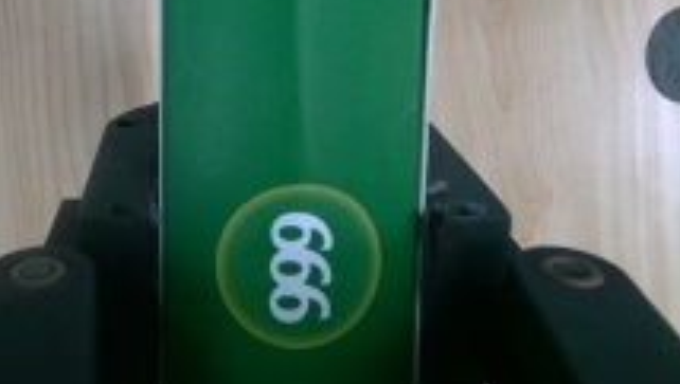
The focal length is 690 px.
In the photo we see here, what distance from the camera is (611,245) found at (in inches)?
15.17

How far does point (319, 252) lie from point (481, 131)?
0.934 ft

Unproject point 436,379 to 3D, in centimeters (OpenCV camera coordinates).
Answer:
(1.1, 2.2, 8.6)

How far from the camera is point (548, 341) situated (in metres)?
0.07

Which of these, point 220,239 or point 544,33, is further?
point 544,33

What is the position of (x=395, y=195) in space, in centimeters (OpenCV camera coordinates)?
(0.6, 0.0, 7.8)

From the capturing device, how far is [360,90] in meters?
0.07

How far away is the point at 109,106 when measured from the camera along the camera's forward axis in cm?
28.5

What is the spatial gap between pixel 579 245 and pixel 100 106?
0.812 feet

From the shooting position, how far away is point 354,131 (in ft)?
0.24

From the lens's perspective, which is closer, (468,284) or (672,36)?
(468,284)

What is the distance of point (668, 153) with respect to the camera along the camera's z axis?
0.39m

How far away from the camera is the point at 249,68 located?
7.1cm

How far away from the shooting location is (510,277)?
0.08 m

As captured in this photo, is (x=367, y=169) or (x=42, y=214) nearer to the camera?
(x=367, y=169)

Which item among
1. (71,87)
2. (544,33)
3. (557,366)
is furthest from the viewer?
(544,33)

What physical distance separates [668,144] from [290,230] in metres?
0.36

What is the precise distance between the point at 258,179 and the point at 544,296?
0.101 feet

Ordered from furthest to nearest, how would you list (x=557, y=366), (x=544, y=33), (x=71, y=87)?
(x=544, y=33), (x=71, y=87), (x=557, y=366)

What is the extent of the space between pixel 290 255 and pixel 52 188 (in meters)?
0.24

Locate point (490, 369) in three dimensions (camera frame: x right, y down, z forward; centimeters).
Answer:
(1.6, 2.0, 8.4)

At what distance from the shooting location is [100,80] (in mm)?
282

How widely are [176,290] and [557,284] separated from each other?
0.04m
